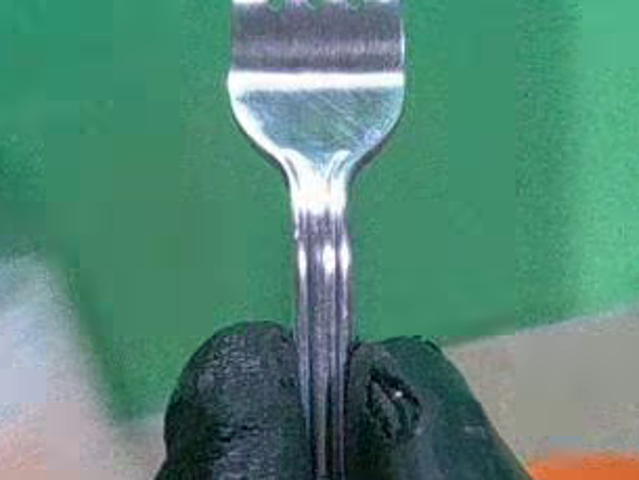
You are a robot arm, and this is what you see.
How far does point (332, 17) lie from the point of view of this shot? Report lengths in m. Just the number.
0.111
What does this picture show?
It shows a close-up of a silver fork with its handle gripped between two dark fingertips, in front of a blurry green surface with pale and orange areas near the lower corners.
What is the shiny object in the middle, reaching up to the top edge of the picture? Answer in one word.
Fork
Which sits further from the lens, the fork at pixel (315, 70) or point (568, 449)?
point (568, 449)
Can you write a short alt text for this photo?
A shiny metal fork held upright between two black gripper fingers against a green background.
